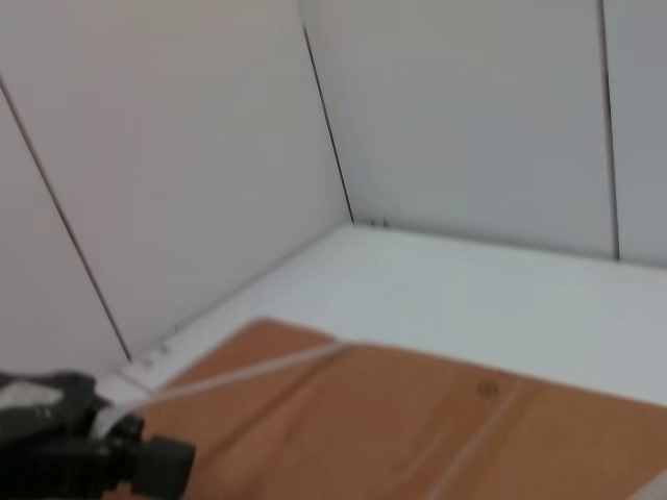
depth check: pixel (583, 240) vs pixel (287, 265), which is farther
Pixel (287, 265)
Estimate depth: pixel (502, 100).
Approximately 74.8 cm
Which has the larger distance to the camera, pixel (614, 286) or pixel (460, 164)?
Pixel (460, 164)
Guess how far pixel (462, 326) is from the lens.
Approximately 69.3 cm
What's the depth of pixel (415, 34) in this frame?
Approximately 79.4 cm
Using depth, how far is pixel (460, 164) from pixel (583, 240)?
Approximately 18.4 cm
